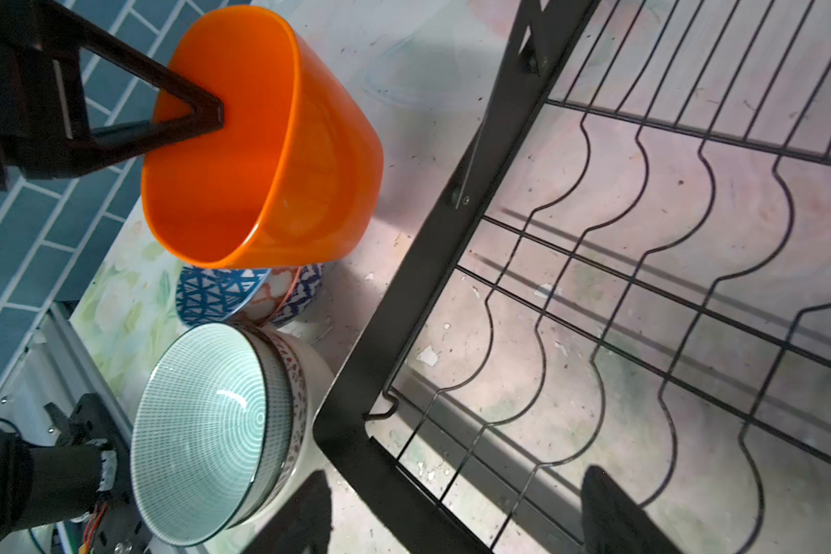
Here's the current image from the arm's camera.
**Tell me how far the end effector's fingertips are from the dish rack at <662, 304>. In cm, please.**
16.7 centimetres away.

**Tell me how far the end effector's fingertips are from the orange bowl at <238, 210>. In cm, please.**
19.5 centimetres away.

